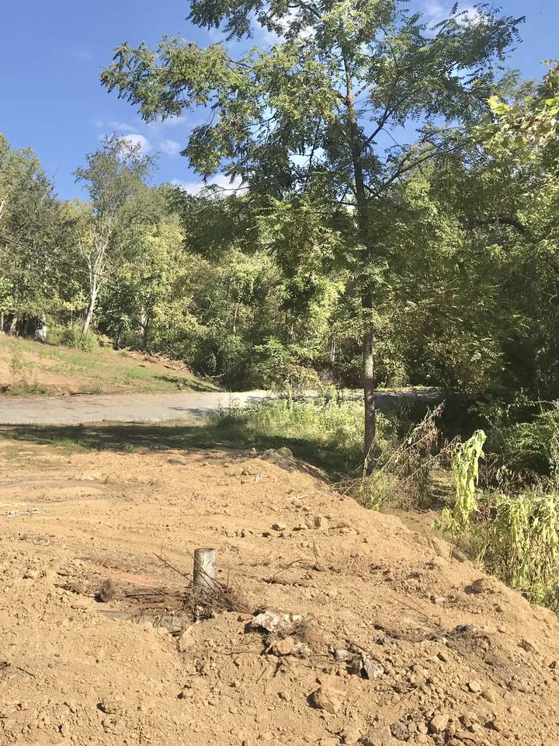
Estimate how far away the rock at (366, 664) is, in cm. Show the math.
Endpoints: (352, 658), (382, 676)
Actual size: about 19.3 cm
Apparent size = sqrt((382 - 352)^2 + (676 - 658)^2) = 35 px
Focal length: about 800 px
Distance from the camera = focal length * actual size / apparent size = 800 * 19.3 / 35 = 441.1 cm
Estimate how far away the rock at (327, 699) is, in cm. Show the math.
Endpoints: (308, 695), (342, 706)
Actual size: about 17.3 cm
Apparent size = sqrt((342 - 308)^2 + (706 - 695)^2) = 36 px
Distance from the camera = focal length * actual size / apparent size = 800 * 17.3 / 36 = 384.4 cm
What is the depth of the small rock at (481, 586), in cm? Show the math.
Endpoints: (465, 587), (503, 585)
Actual size: about 28.8 cm
Apparent size = sqrt((503 - 465)^2 + (587 - 585)^2) = 38 px
Distance from the camera = focal length * actual size / apparent size = 800 * 28.8 / 38 = 606.3 cm
